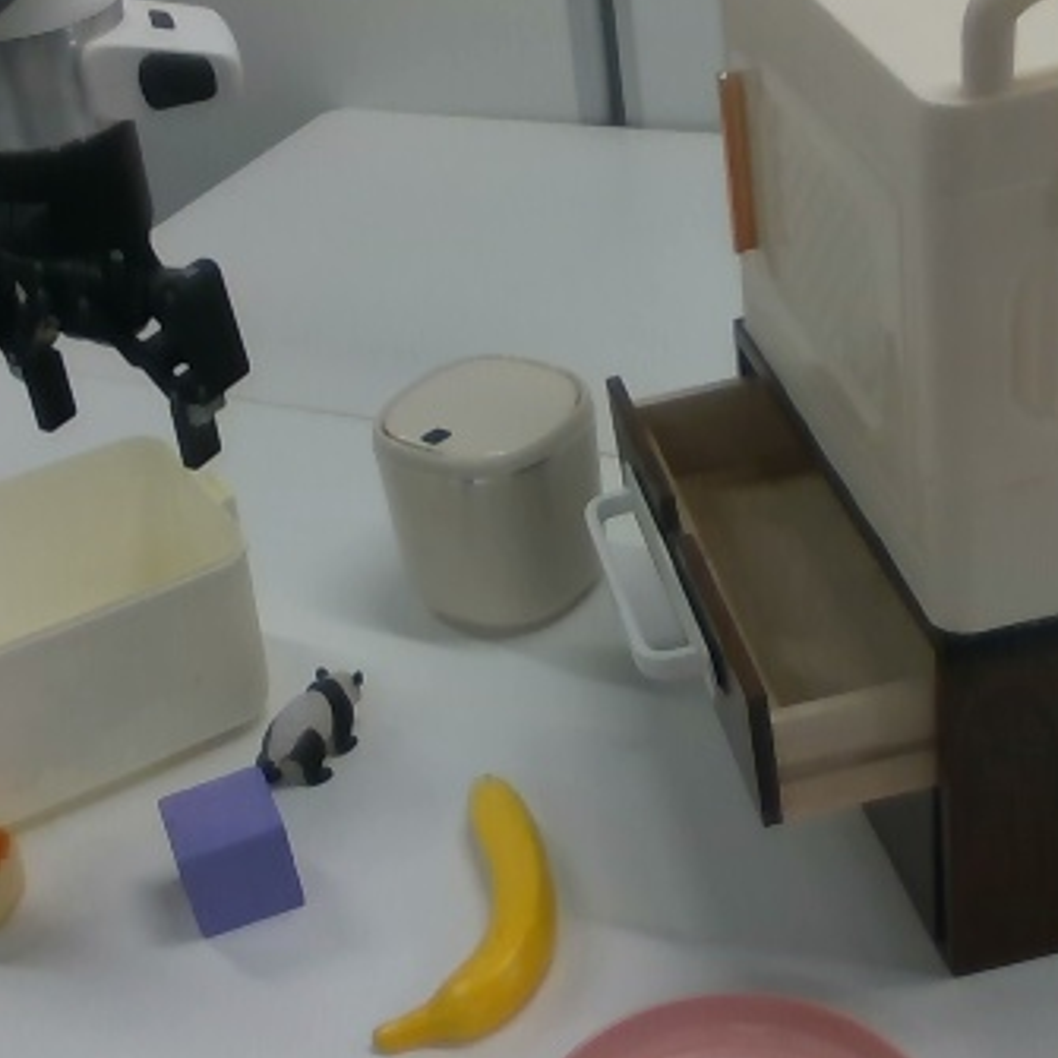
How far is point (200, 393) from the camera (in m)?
0.870
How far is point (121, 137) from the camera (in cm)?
83.8
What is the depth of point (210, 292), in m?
0.858
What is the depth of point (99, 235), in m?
0.840
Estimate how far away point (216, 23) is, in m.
0.838
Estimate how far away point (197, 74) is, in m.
0.817
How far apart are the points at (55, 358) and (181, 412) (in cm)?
9.4
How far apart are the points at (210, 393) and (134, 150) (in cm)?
11.2
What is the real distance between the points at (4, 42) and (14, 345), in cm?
18.3
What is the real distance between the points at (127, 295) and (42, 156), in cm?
7.0
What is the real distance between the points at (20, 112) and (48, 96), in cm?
1.4
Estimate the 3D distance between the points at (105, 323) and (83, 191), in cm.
6.8
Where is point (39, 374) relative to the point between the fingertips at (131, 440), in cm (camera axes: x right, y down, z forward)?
-4.4, -3.2, -0.2
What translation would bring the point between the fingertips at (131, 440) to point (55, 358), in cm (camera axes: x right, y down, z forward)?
-3.8, -4.1, 0.5
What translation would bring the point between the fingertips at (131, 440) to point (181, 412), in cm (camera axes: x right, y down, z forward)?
3.4, -1.0, -4.8
